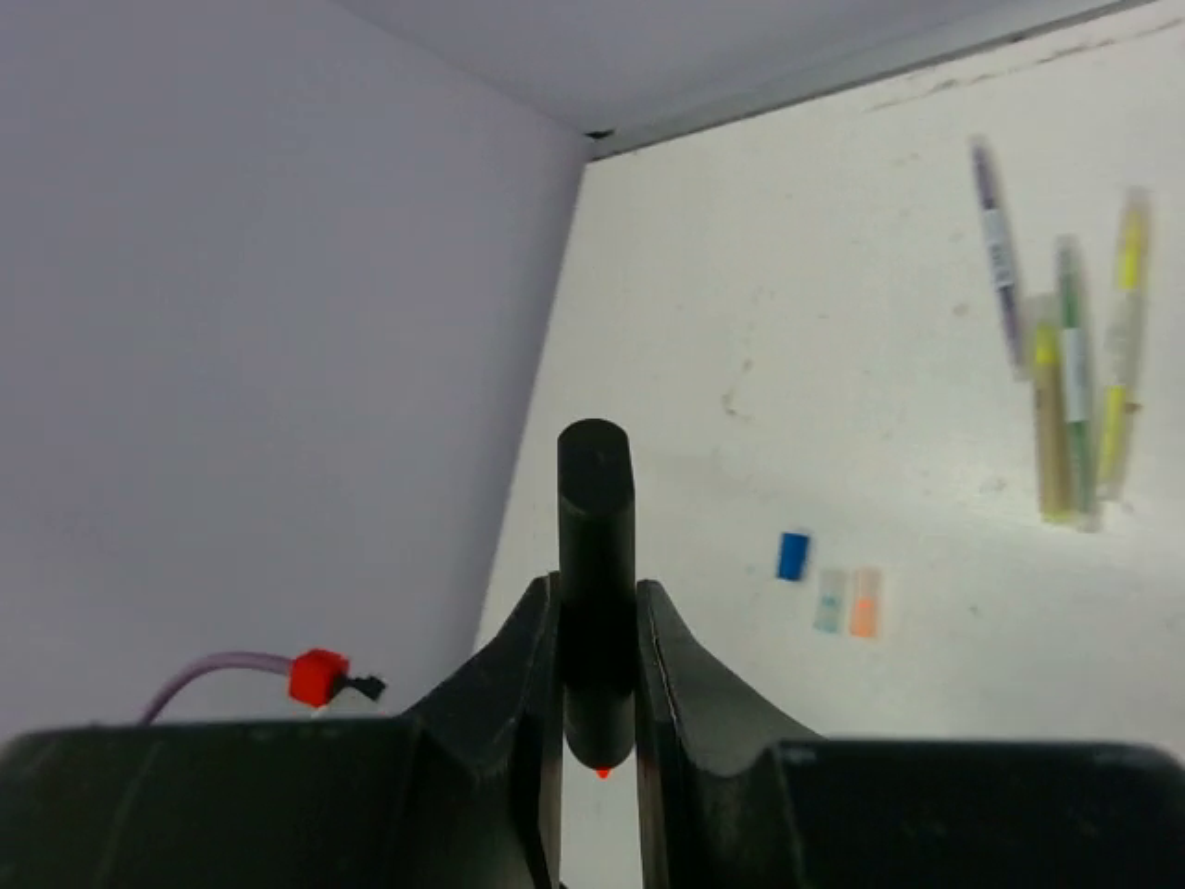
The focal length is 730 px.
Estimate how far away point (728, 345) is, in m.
0.571
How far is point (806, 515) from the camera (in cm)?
48.3
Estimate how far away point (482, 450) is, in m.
0.816
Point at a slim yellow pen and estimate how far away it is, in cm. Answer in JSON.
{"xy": [1124, 334], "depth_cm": 34.6}
